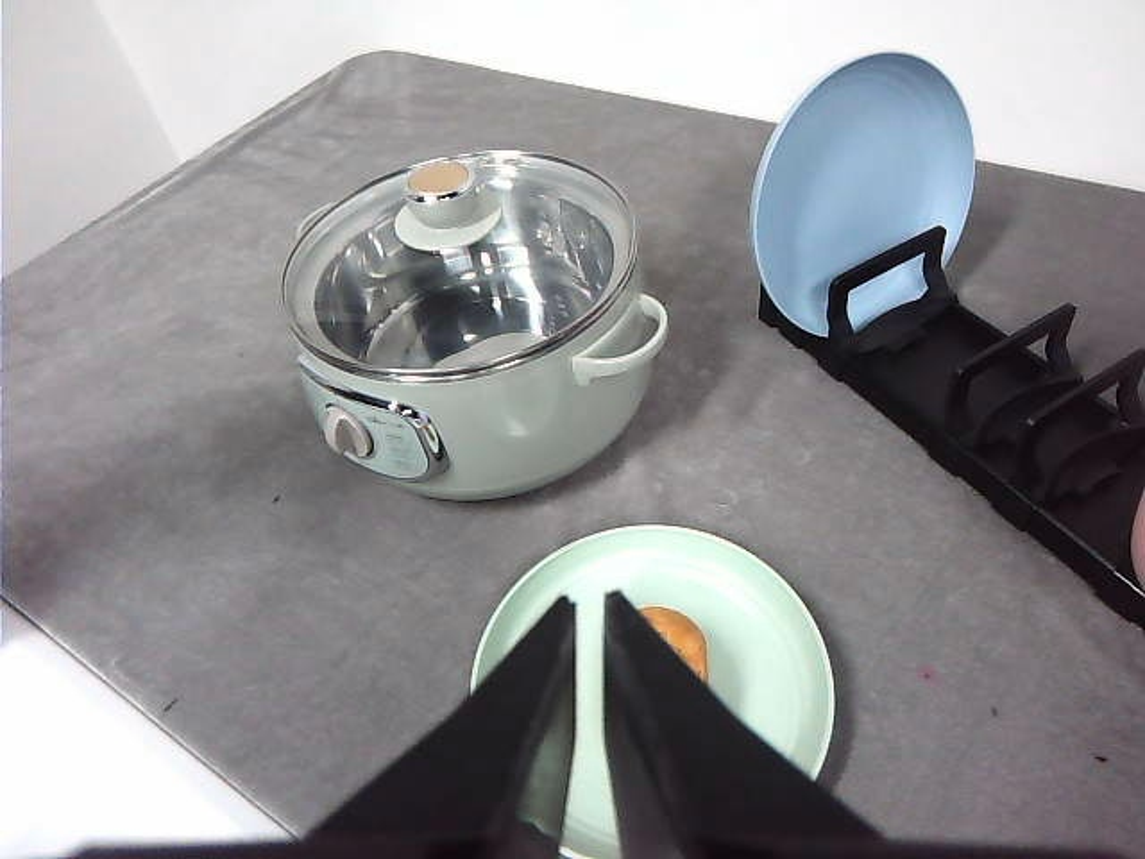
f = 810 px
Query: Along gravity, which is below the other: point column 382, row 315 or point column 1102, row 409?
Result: point column 1102, row 409
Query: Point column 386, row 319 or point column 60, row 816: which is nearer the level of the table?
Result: point column 60, row 816
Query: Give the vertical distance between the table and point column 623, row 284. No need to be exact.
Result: roughly 132 mm
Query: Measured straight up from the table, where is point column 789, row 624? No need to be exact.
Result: roughly 16 mm
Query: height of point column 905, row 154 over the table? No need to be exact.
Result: roughly 113 mm
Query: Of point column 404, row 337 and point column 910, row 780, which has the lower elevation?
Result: point column 910, row 780
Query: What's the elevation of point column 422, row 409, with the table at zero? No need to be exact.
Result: roughly 115 mm
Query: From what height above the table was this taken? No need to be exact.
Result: roughly 454 mm
